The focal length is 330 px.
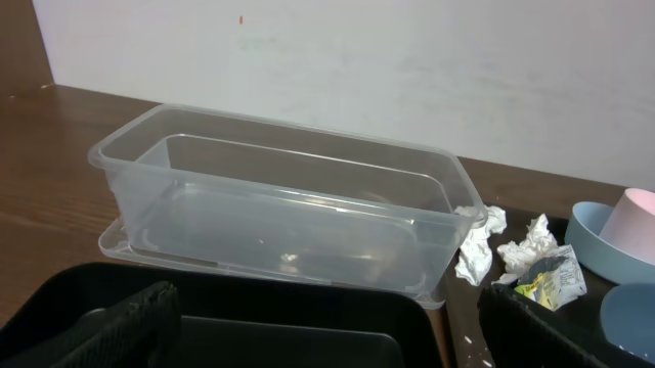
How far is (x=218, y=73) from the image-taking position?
1.868ft

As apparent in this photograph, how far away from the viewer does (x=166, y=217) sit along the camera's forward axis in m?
0.278

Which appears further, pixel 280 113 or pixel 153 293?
pixel 280 113

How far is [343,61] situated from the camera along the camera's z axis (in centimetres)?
54.5

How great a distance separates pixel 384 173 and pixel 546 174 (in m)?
0.395

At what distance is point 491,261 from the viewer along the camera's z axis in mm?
351

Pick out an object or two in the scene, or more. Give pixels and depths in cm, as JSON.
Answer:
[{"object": "white wall", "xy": [410, 71], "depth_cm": 54.5}]

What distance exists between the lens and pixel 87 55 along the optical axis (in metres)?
0.577

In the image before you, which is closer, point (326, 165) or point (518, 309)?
point (518, 309)

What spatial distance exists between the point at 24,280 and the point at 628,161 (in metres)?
0.866

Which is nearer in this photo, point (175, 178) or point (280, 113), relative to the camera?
point (175, 178)

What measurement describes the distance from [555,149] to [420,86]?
280 mm

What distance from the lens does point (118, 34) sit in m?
0.554

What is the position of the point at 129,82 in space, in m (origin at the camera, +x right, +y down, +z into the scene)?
(-0.362, -0.185, 0.594)

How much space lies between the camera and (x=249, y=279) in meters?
0.250

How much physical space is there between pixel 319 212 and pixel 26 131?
47.3 centimetres

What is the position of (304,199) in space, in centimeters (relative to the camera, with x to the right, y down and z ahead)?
(-2.0, 1.2, 25.7)

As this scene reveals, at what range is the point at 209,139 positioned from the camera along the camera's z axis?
14.62 inches
